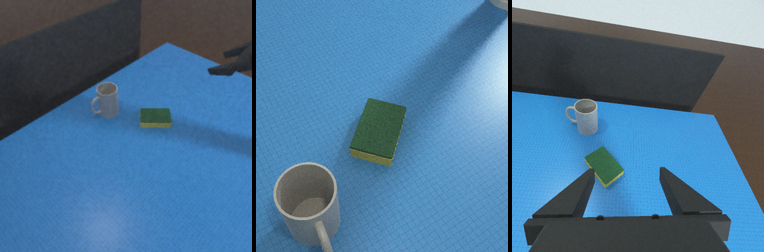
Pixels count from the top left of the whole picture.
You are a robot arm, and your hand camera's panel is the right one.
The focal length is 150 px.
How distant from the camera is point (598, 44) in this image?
2.202 feet

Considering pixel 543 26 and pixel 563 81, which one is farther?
pixel 563 81

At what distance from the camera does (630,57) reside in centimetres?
71.7

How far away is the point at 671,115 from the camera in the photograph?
683 millimetres

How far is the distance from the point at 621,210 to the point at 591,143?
0.760 ft

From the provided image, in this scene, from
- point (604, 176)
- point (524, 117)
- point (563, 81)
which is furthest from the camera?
point (563, 81)

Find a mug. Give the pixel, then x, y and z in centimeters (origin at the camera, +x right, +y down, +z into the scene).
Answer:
(584, 119), at (-17.0, -1.9, 46.4)

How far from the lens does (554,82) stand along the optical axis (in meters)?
0.797

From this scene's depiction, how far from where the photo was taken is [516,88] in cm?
81.4

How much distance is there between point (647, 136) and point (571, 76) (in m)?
0.530

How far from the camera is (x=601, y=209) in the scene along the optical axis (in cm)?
37.6

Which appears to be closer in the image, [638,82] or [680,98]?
[638,82]

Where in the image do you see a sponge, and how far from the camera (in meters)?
[604,166], 0.426 meters

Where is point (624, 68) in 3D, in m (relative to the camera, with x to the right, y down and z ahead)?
(-0.071, -0.284, 0.757)

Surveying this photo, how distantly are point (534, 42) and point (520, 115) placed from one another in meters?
0.352

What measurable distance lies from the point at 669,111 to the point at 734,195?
0.392 metres

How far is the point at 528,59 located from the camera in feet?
2.296

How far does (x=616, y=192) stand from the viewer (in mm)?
413

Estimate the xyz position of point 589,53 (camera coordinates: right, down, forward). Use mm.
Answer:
(-229, -336, 695)
